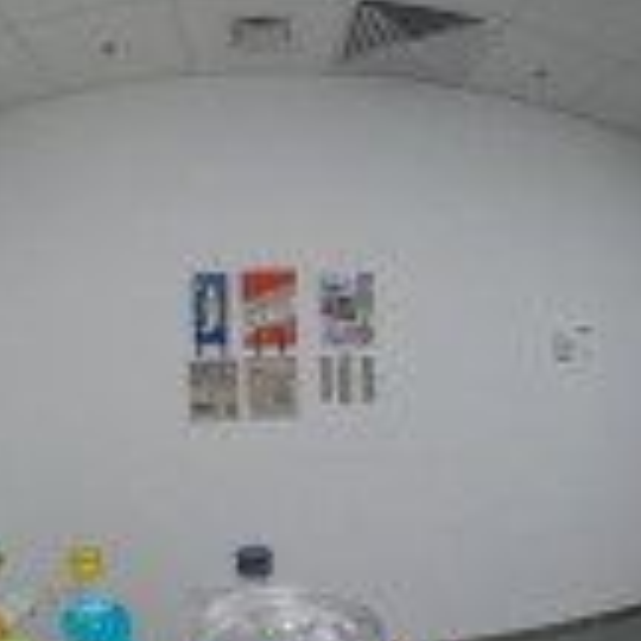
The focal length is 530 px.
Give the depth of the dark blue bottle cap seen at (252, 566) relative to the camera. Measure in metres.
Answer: 0.227 m.
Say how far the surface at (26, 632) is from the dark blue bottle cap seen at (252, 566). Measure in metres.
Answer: 2.198 m.
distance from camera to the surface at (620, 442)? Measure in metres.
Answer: 2.112 m.
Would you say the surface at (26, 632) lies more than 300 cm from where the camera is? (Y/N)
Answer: N.
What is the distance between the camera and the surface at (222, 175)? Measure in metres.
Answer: 2.005 m.
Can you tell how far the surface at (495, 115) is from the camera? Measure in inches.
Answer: 86.7 in.
